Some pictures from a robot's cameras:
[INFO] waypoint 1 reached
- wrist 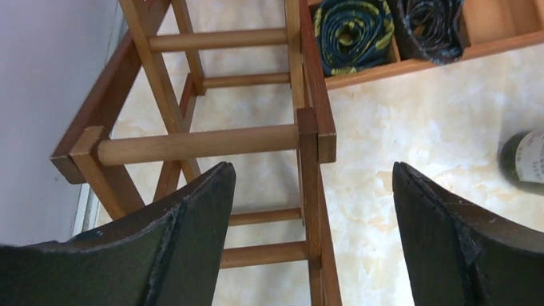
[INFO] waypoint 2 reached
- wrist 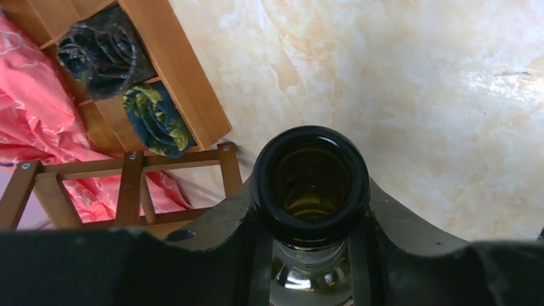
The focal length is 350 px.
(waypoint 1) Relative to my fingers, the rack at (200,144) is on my left.
